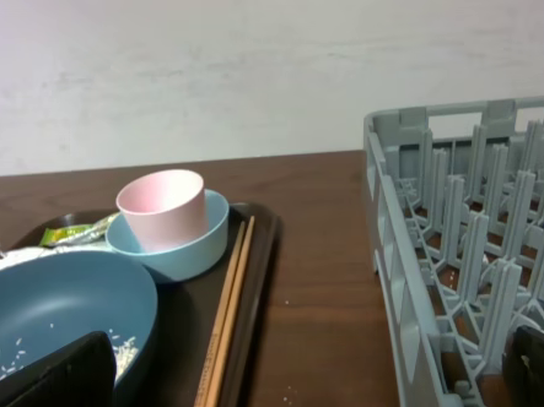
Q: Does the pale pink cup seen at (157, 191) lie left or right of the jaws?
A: left
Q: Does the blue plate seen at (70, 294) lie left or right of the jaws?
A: left
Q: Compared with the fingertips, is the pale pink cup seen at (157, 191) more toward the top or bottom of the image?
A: top
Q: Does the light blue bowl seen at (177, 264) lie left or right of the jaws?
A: left
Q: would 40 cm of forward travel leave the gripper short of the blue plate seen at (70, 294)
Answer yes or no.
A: no
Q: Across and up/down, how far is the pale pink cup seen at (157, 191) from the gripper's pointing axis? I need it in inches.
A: 5.5 in left, then 2.5 in down
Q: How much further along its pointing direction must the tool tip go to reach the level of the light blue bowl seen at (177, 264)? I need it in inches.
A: around 9.4 in
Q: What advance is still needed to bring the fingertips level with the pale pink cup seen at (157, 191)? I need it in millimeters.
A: around 283 mm
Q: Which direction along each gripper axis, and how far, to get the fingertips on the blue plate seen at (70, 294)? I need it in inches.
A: 8.2 in left, then 5.3 in down, then 8.6 in forward
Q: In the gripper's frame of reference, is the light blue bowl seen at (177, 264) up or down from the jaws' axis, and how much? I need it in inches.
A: 4.6 in down
